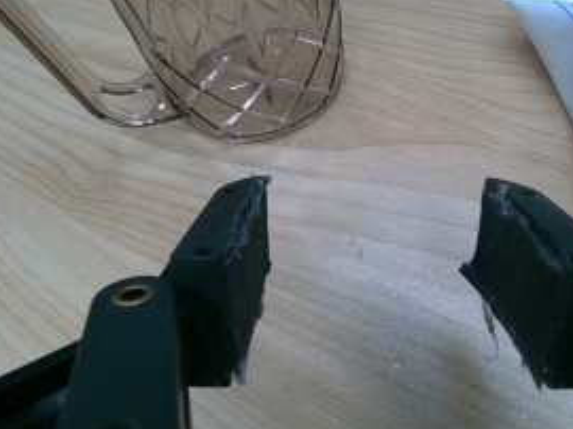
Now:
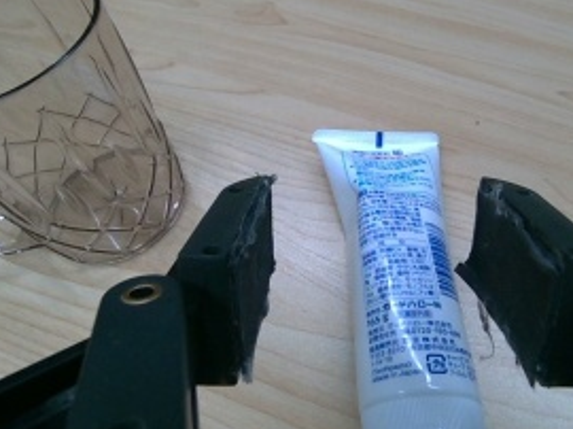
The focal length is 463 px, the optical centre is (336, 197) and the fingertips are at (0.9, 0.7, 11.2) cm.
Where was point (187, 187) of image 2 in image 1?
[345, 64]
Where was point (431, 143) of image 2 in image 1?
out of view
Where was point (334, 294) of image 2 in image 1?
[558, 168]
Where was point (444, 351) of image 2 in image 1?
out of view
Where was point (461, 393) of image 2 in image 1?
out of view
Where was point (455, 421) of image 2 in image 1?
out of view
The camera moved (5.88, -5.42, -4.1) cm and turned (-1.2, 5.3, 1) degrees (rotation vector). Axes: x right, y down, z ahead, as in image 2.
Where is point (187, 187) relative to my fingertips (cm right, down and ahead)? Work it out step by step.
Same point in image 1: (345, 64)
Lens distortion: small
With the camera's turn undone = (345, 64) rotated by (1.2, -5.3, -1) degrees = (300, 53)
Shift in y = 53 - 187 = -134 px
Pixels from centre = 53 - 197 = -144 px
Depth = (focal length * move down - pixels from centre * move ahead) / shift = (463 * (-5.42) - (-144) * (-4.1)) / (-134) = (-2509.46 - 590.4) / (-134) = -3099.86 / (-134) = 23.1 cm
Right of the camera = (x - centre x) * depth / focal length = (187 - 336) * 23.1 / 463 = -7.4 cm
Down from the camera = (y - centre y) * depth / focal length = (187 - 197) * 23.1 / 463 = -0.5 cm
Offset = (right, down, depth) - fingertips = (-7.4, -0.5, 23.1) - (0.9, 0.7, 11.2) = (-8.3, -1.2, 11.9) cm
Between the fingers? no
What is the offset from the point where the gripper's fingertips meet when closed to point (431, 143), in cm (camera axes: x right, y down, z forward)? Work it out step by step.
Same point in image 1: out of view, so can't triangulate
Depth: about 22.2 cm
Right of the camera = (x - centre x) * depth / focal length = (431 - 336) * 22.2 / 463 = 4.6 cm
Down from the camera = (y - centre y) * depth / focal length = (143 - 197) * 22.2 / 463 = -2.6 cm
Offset = (right, down, depth) - fingertips = (4.6, -2.6, 22.2) - (0.9, 0.7, 11.2) = (3.7, -3.3, 11.0) cm
Between the fingers? no
